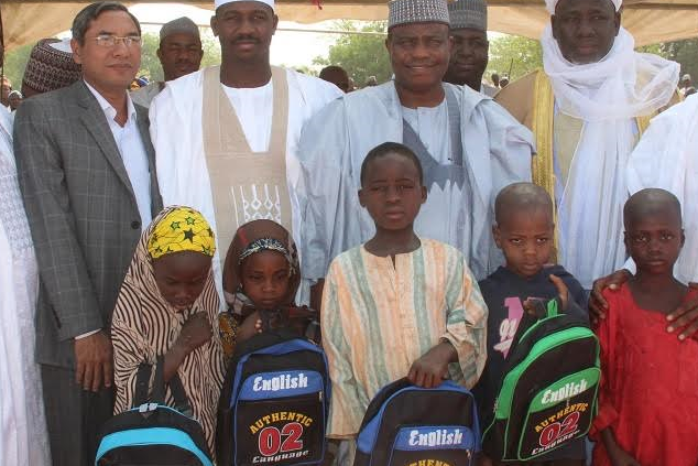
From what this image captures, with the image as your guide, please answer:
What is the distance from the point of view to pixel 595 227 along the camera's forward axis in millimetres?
3333

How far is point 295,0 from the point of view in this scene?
6287 mm

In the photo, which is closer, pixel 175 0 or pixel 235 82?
pixel 235 82

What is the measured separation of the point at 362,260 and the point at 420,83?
781 mm

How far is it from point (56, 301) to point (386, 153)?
49.0 inches

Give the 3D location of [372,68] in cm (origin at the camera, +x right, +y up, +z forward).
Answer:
(128, 887, 4296)

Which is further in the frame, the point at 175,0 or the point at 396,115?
the point at 175,0

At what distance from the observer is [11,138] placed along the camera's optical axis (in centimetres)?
303

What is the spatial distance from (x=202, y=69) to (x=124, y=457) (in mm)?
1794

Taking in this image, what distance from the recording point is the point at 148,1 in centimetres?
600

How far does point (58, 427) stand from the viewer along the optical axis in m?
2.93

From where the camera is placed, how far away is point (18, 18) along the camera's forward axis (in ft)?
19.4

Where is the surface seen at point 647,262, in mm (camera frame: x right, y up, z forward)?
(1016, -100, 2756)

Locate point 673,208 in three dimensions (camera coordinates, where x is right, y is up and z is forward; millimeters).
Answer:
(1092, 83, 2724)

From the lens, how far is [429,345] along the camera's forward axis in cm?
275

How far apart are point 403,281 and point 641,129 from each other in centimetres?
137

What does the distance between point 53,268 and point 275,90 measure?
1.21 metres

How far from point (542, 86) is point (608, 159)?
44 cm

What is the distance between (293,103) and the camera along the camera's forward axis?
3.42 metres

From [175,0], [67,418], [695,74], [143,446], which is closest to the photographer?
[143,446]

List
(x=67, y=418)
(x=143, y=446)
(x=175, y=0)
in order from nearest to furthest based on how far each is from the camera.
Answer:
(x=143, y=446) < (x=67, y=418) < (x=175, y=0)

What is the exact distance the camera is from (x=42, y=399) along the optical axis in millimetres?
2946
